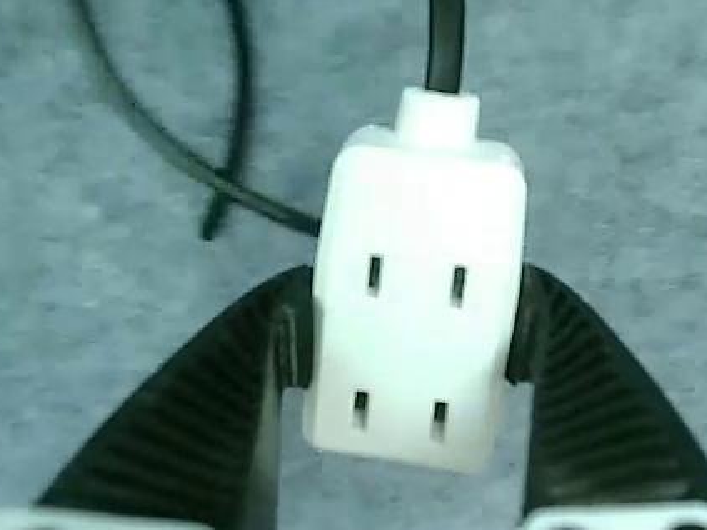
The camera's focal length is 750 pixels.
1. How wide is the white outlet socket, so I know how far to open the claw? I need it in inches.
1.2 inches.
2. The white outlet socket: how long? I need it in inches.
2.2 inches.
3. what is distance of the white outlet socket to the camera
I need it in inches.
4.3 inches.
